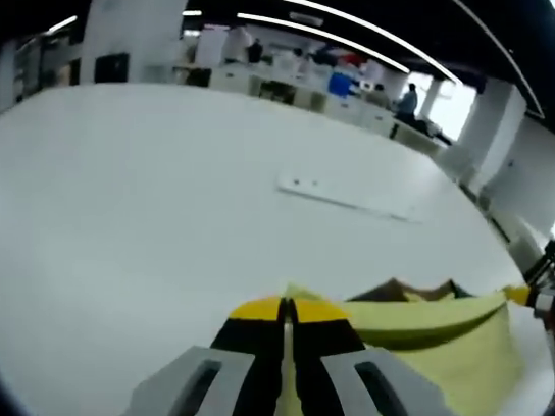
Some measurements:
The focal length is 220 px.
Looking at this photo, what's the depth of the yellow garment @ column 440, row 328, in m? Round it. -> 0.13 m.
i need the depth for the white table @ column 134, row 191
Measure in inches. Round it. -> 9 in.
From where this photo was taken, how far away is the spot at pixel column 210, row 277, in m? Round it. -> 0.17 m.
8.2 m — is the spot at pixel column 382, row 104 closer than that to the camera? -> Yep.
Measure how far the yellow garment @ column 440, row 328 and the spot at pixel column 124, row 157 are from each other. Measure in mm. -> 457 mm.
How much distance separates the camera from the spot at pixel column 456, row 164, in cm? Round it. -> 177 cm.
